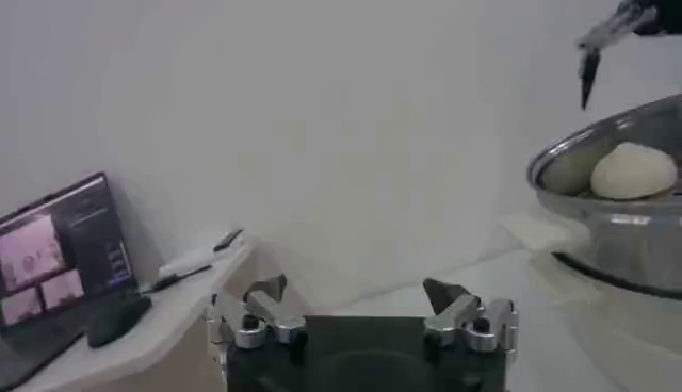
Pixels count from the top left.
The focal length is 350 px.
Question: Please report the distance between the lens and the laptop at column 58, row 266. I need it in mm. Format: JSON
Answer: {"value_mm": 791}

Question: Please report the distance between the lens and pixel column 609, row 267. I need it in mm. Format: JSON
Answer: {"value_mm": 282}

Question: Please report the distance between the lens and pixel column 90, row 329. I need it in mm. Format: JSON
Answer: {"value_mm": 509}

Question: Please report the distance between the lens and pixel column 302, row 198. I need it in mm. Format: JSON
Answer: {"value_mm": 706}

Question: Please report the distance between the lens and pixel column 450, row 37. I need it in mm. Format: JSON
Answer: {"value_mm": 593}

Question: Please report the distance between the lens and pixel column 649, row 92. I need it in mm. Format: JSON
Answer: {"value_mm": 563}

